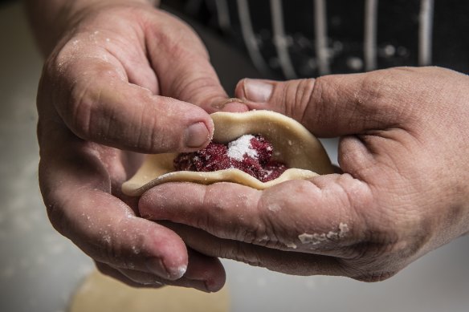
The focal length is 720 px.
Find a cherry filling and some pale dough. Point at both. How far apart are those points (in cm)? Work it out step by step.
Cherry filling: pixel (234, 158), depth ~ 27.4 cm
Pale dough: pixel (230, 130), depth ~ 27.8 cm
Gap in the image plane ~ 1.1 cm
Depth gap = 27.8 - 27.4 = 0.4 cm
Distance = sqrt(gap in the image plane**2 + depth gap**2) = sqrt(1.1**2 + 0.4**2) = 1.2 cm
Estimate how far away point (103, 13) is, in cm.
31.0
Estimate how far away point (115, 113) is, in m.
0.246
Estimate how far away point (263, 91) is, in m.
0.286
